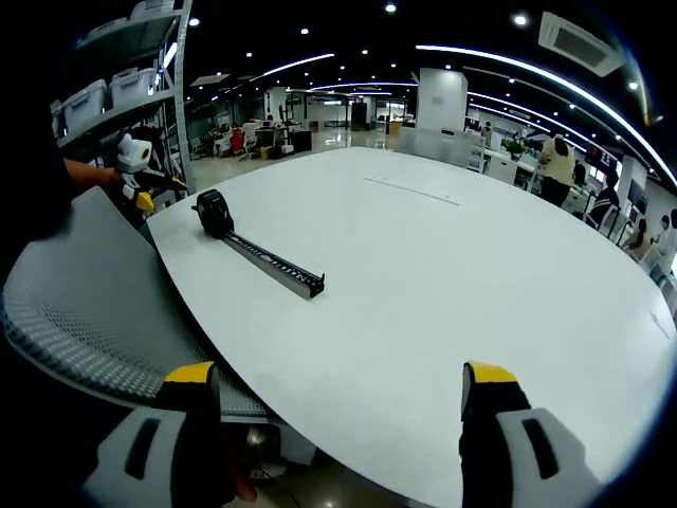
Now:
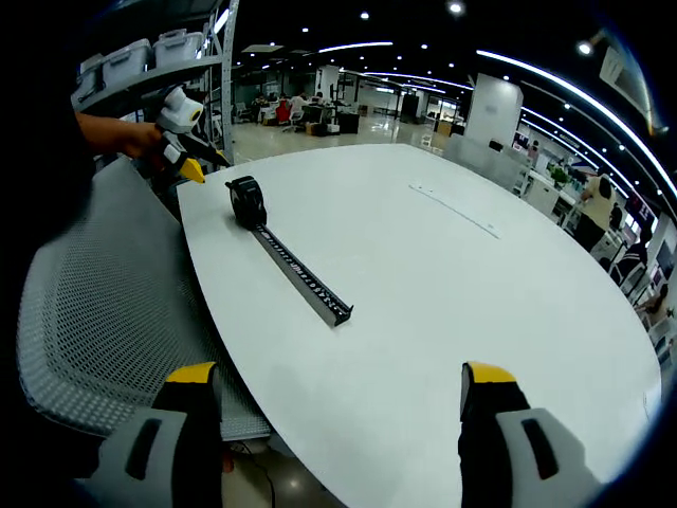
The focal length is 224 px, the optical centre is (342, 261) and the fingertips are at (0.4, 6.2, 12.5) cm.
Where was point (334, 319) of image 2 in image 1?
[309, 291]
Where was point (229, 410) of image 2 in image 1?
[228, 403]
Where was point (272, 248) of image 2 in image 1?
[242, 248]
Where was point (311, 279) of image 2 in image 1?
[282, 264]
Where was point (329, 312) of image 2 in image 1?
[303, 287]
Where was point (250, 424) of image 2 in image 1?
[250, 412]
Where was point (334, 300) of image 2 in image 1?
[306, 274]
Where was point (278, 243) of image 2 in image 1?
[247, 243]
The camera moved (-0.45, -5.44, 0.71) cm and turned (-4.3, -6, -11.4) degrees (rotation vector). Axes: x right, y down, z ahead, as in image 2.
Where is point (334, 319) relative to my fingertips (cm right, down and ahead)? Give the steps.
Same point in image 1: (309, 291)
Lens distortion: small
Without the rotation = (309, 291) rotated by (4.3, 6, 11.4) degrees = (329, 269)
Parallax in y = 269 - 319 = -50 px
Pixels from centre = 269 - 261 = 8 px
Depth = (focal length * move down - pixels from centre * move ahead) / parallax = (224 * (-5.44) - 8 * 0.71) / (-50) = (-1218.56 - 5.68) / (-50) = -1224.24 / (-50) = 24.5 cm
Right of the camera ≈ -0.9 cm
Down from the camera ≈ 6.6 cm
From the fingertips = (right, down, depth) - fingertips = (-0.9, 6.6, 24.5) - (0.4, 6.2, 12.5) = (-1.3, 0.4, 12.0) cm
Is that point where the fingertips would close? no
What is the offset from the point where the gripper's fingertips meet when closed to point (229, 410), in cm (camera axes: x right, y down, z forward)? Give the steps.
Same point in image 1: (228, 403)
Lens distortion: too large to triangulate
Depth ≈ 15.8 cm
Right of the camera ≈ -10.8 cm
Down from the camera ≈ 14.2 cm
From the fingertips = (right, down, depth) - fingertips = (-10.8, 14.2, 15.8) - (0.4, 6.2, 12.5) = (-11.2, 8.0, 3.3) cm
Is that point where the fingertips would close? no
